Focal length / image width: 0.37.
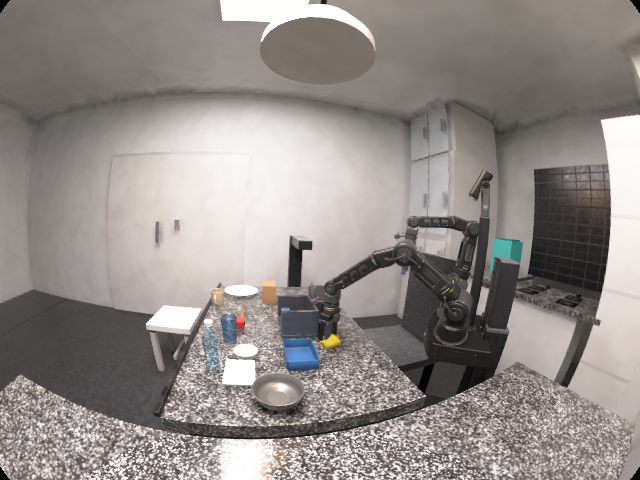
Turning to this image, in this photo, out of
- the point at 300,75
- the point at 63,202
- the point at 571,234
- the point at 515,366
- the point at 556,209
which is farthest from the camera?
the point at 63,202

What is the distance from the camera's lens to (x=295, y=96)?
2716 mm

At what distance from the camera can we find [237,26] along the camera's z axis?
4.342ft

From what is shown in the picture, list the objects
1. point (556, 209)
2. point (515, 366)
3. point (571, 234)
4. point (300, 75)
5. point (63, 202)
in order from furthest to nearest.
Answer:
point (63, 202) → point (556, 209) → point (571, 234) → point (300, 75) → point (515, 366)

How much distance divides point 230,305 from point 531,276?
10.084 ft

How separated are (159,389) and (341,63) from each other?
255.1cm

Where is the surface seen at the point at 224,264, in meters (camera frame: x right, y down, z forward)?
(-1.151, 0.295, 2.682)

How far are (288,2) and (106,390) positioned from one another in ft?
10.60

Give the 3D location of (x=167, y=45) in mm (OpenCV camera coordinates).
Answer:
(-1449, -1848, 1361)

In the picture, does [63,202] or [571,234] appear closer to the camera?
[571,234]

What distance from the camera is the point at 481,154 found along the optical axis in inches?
95.84

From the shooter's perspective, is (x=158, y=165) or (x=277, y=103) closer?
(x=158, y=165)

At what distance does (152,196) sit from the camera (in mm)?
2367

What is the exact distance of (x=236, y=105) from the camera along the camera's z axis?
2561 mm

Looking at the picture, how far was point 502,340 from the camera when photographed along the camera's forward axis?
0.76 meters

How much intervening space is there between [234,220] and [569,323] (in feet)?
11.38

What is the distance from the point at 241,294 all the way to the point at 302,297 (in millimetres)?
558

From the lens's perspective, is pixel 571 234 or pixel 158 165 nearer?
pixel 571 234

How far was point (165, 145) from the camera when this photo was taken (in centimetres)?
239.3

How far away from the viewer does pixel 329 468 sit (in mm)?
361

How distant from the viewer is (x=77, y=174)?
2.03 metres

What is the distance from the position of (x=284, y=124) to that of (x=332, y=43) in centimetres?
202.7

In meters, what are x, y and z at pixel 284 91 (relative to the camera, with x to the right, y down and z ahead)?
(-0.452, -1.891, 2.579)
